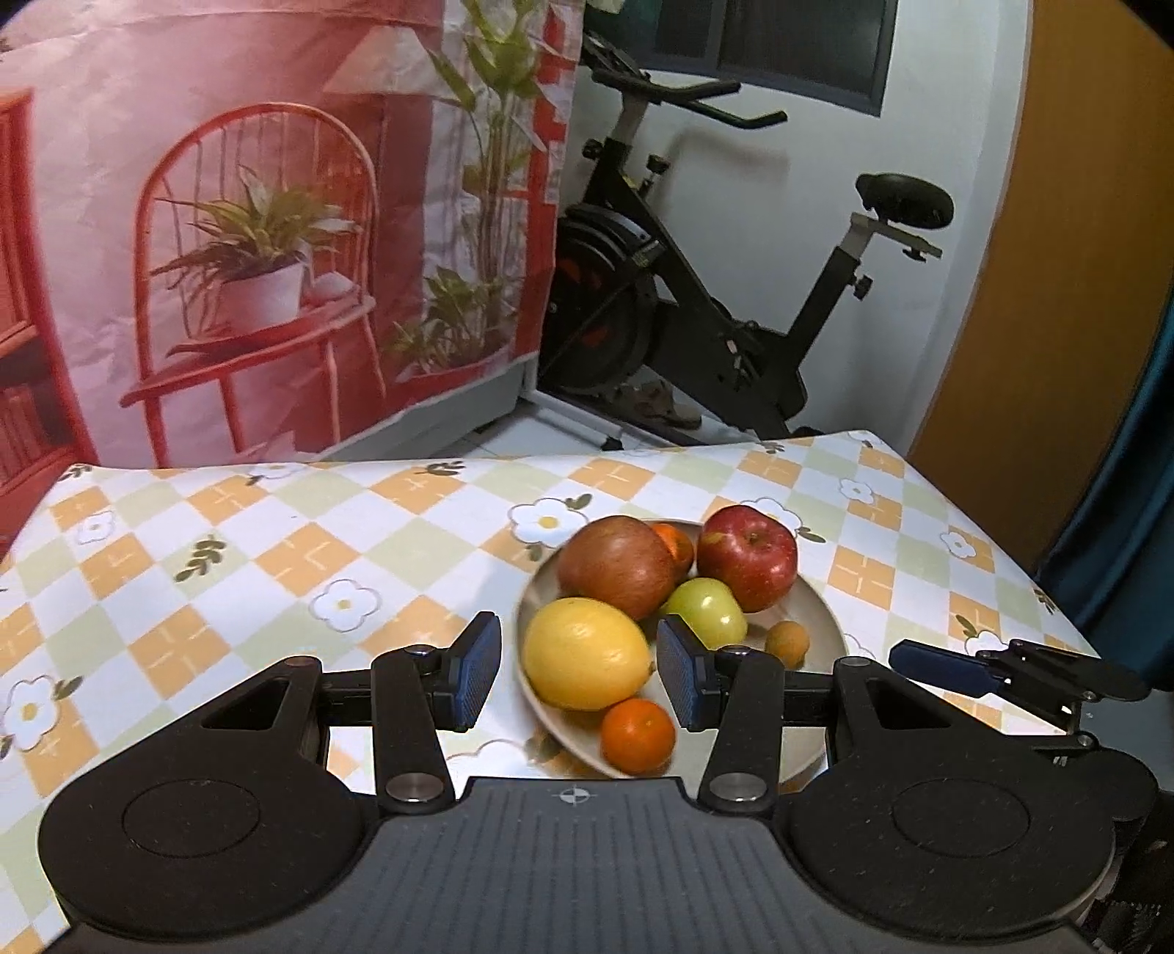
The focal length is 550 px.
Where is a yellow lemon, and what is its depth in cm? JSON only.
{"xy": [585, 657], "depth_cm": 24.5}
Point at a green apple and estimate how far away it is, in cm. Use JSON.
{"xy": [703, 601], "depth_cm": 28.4}
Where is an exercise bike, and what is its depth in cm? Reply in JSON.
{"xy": [609, 323], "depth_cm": 130.5}
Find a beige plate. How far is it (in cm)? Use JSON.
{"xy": [577, 730], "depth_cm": 24.7}
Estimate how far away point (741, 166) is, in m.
1.188
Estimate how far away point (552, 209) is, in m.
1.111
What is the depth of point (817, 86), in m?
1.035
